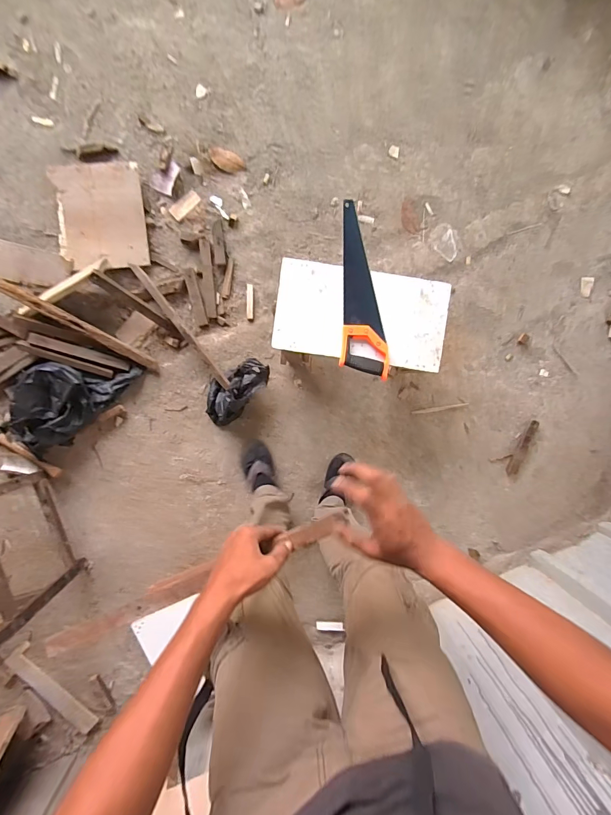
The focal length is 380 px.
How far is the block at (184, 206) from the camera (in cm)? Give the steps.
Edge pixels: (172, 218), (197, 193)
True span ~ 10.6 cm
Span in pixels = sqrt((197 - 172)**2 + (218 - 193)**2) = 35 px
Distance from the camera = focal length * true span / span in pixels = 380 * 10.6 / 35 = 115.1 cm
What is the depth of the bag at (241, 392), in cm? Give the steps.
Edge pixels: (259, 360), (209, 418)
True span ~ 23.0 cm
Span in pixels = sqrt((259 - 209)**2 + (418 - 360)**2) = 77 px
Distance from the camera = focal length * true span / span in pixels = 380 * 23.0 / 77 = 113.5 cm
